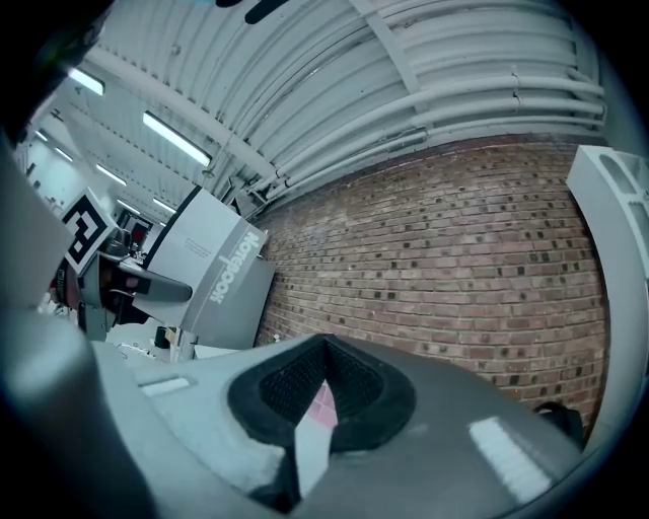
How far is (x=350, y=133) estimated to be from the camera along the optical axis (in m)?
1.040

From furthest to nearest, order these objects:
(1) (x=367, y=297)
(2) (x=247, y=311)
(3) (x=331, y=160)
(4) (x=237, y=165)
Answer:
(4) (x=237, y=165)
(3) (x=331, y=160)
(2) (x=247, y=311)
(1) (x=367, y=297)

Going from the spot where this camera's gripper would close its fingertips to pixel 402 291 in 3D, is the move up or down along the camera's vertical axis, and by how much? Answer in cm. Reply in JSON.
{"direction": "down", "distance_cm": 11.4}

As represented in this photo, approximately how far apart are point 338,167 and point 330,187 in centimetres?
25.4

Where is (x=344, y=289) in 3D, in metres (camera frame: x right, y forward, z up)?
(0.128, 0.967, -0.192)

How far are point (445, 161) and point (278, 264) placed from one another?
5.687ft

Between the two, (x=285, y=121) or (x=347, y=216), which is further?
(x=285, y=121)

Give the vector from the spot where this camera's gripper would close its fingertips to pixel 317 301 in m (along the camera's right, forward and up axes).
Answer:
(-0.038, 0.954, -0.245)

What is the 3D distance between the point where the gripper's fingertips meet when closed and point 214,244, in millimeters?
197

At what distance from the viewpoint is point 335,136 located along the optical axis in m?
1.091

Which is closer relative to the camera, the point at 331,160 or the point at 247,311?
the point at 247,311

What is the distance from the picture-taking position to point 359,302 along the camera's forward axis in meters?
0.867

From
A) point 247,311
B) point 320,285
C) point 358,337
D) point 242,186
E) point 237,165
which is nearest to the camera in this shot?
point 358,337

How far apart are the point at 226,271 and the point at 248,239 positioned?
63 millimetres

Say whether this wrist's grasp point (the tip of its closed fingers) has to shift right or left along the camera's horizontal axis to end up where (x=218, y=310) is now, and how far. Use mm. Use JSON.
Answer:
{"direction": "left", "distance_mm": 150}

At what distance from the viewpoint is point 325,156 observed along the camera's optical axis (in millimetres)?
1331

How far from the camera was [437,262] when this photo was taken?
0.682 meters

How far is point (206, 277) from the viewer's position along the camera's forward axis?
0.188 meters

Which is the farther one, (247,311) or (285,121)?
(285,121)

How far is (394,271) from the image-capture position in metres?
0.811

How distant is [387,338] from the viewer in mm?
690

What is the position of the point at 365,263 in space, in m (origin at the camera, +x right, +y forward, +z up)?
(0.260, 0.949, -0.023)

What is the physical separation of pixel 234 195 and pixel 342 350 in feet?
8.988

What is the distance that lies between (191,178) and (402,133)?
12.271 feet

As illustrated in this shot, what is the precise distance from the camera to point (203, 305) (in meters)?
0.182

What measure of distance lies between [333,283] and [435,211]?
79.9cm

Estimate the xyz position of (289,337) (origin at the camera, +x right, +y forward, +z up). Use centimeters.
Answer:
(-26.5, 108.2, -59.1)
